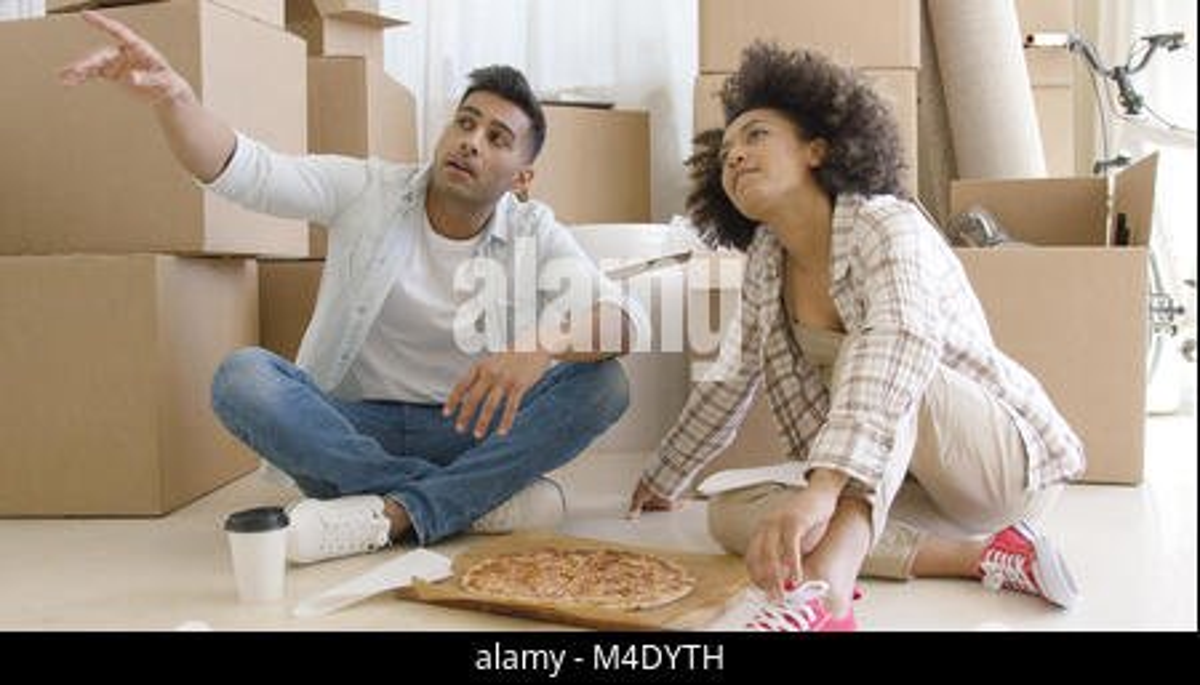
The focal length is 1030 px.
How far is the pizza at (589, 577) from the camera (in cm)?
124.3
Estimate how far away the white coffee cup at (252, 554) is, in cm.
121.3
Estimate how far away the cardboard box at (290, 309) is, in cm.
220.5
